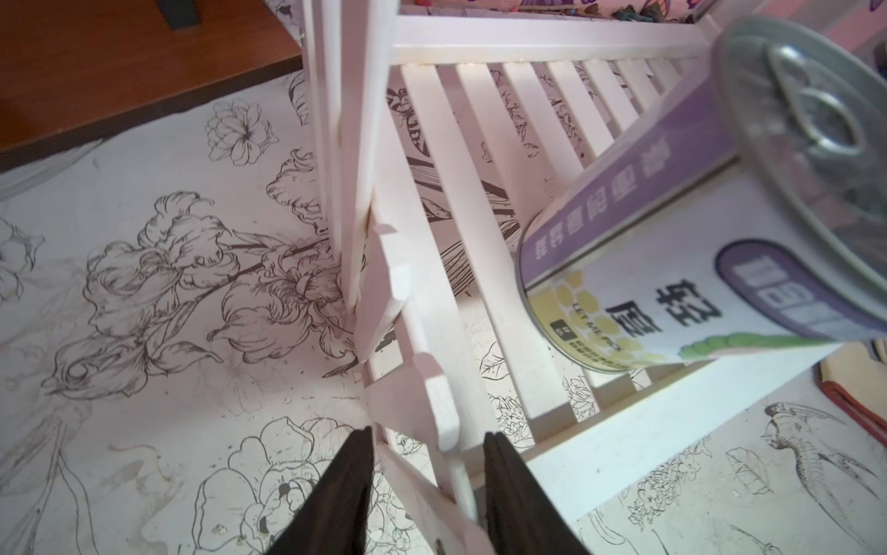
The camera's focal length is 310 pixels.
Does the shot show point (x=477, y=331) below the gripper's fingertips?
no
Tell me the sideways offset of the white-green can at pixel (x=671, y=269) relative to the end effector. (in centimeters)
right: 5.7
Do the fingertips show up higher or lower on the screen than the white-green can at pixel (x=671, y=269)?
lower
